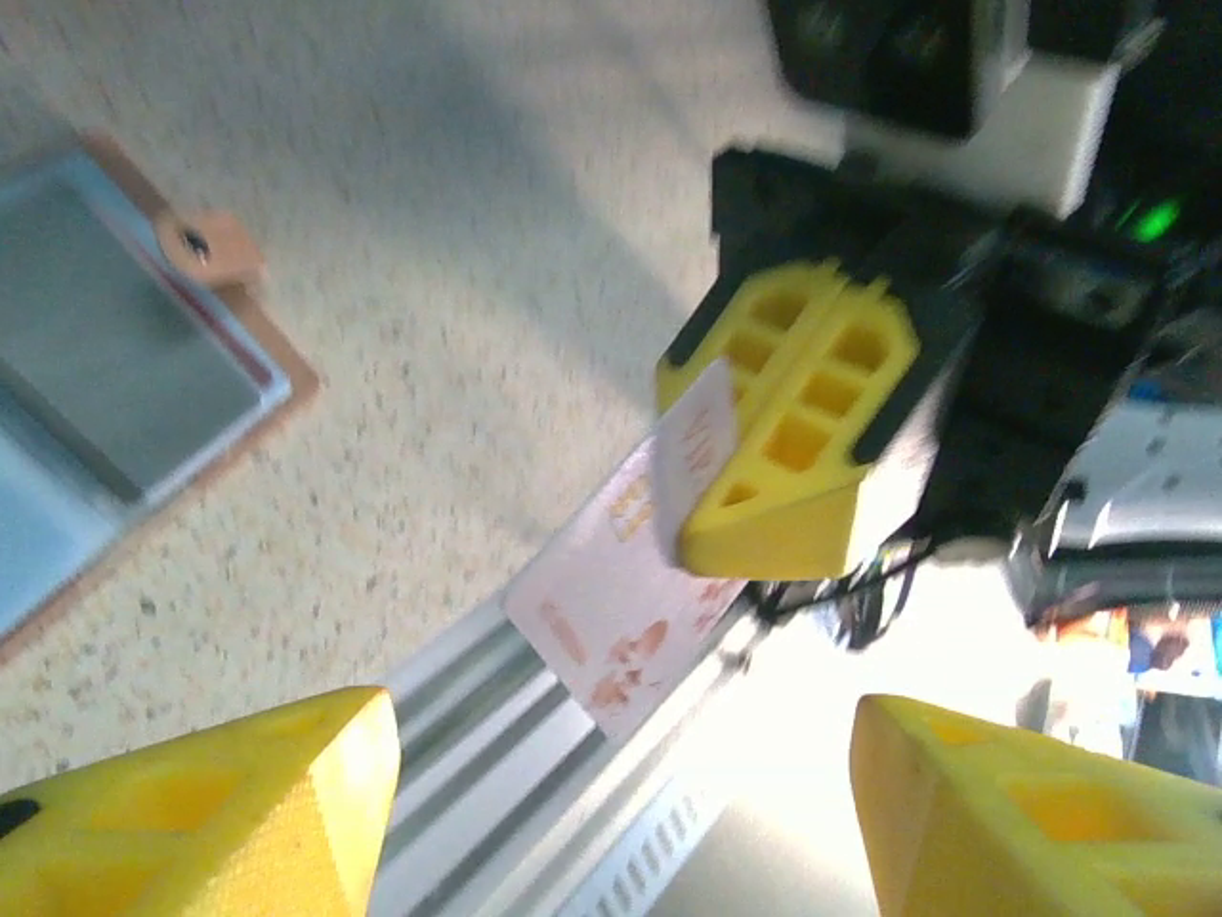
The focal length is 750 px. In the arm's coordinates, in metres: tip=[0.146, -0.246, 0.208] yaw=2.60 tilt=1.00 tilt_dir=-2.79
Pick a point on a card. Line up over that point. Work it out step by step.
Card: pixel (617, 619)
Where the gripper would land: (189, 672)
Gap right in the image: about 0.027 m
Gap up in the image: about 0.015 m
Image right, in the arm's axes = (cos(yaw), sin(yaw)) = (cos(2.60), sin(2.60)) = (-0.857, 0.516)
Image up, in the arm's axes = (-sin(yaw), cos(yaw)) = (-0.516, -0.857)
Move = gap right * image right + gap up * image up = 0.027 * (-0.857, 0.516) + 0.015 * (-0.516, -0.857) = (-0.031, 0.001) m
New position = tip + move = (0.146, -0.246) + (-0.031, 0.001) = (0.115, -0.245) m
Distance to move = sqrt((-0.031)^2 + 0.001^2) = 0.031 m
Lined up to begin with (within 0.02 m)? 0.031 >= 0.02, so no
